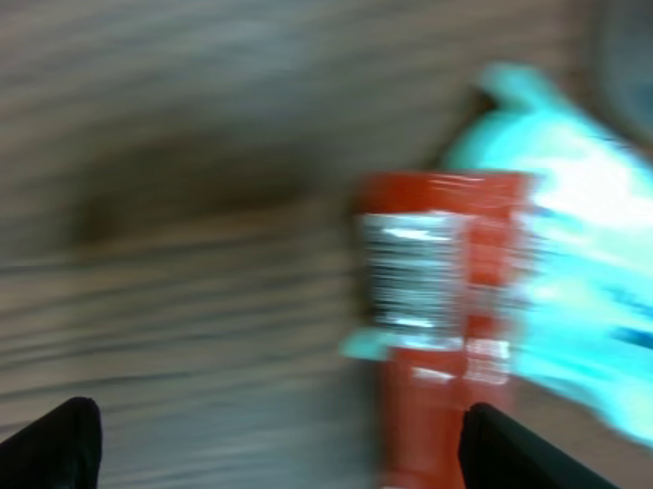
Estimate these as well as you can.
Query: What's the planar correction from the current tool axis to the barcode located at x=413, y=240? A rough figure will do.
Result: Right: 3 centimetres, then up: 3 centimetres.
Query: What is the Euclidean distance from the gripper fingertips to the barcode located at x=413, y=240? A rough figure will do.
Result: Roughly 5 centimetres.
